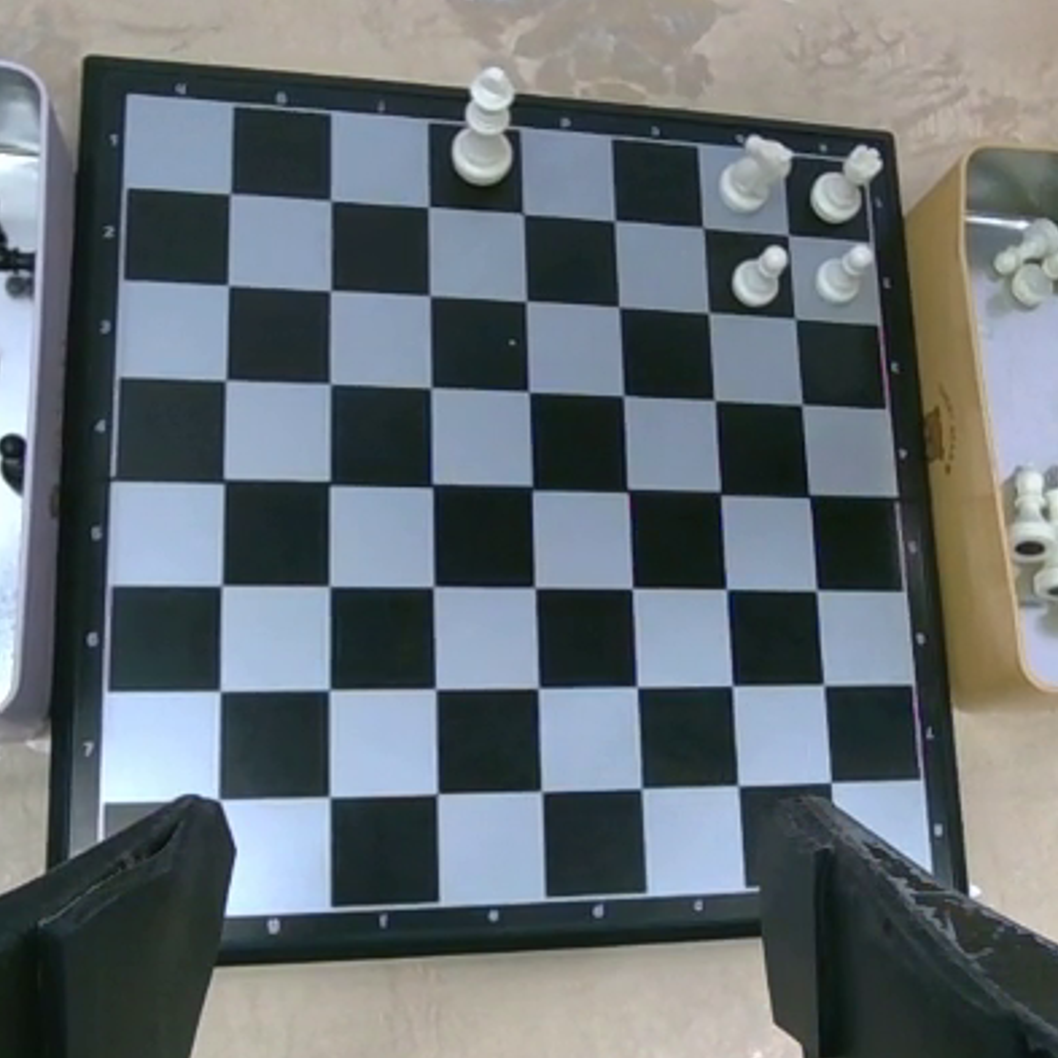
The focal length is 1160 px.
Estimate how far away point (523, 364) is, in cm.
37.5
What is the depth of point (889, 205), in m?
0.418
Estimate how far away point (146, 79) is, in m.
0.368
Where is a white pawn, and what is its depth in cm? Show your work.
Position in the image: (833, 197)
Opposite edges: (823, 221), (864, 145)
Span in the image = sqrt((864 - 823)^2 + (221 - 145)^2) = 86 px
True span ≈ 2.8 cm
Depth = focal length * true span / span in the image = 1160 * 2.8 / 86 = 37.8 cm
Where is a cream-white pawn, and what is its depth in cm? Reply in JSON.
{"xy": [841, 273], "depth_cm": 39.9}
